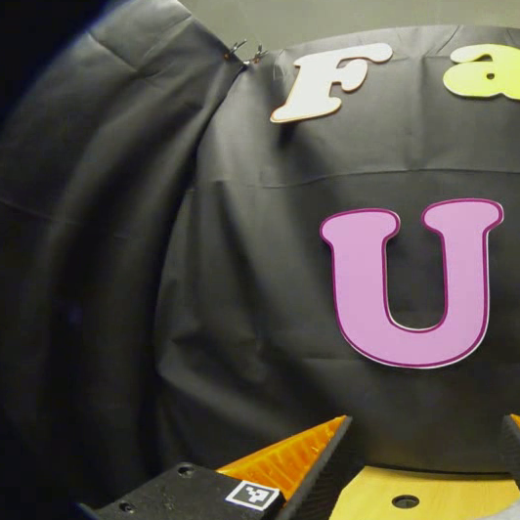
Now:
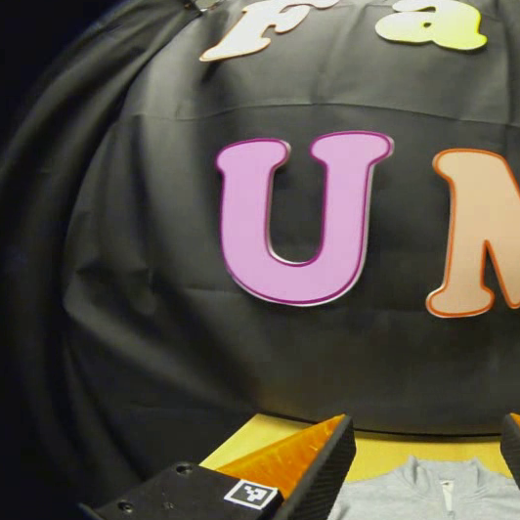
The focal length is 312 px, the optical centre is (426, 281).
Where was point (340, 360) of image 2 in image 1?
[465, 413]
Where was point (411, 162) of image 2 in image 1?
[515, 223]
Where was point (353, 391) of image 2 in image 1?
[472, 439]
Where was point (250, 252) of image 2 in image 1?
[372, 323]
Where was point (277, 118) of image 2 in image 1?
[376, 186]
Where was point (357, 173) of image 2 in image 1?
[473, 241]
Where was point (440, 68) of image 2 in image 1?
[517, 123]
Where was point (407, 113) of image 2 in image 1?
[500, 174]
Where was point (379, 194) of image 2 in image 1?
[495, 258]
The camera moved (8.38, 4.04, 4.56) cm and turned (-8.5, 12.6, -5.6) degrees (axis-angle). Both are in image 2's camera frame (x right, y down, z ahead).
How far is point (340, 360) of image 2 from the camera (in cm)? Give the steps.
In image 1: (465, 413)
Lens distortion: too large to triangulate
Depth ~ 54.7 cm
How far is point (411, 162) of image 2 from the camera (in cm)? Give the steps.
In image 1: (515, 223)
Lens distortion: too large to triangulate
Depth ~ 50.7 cm
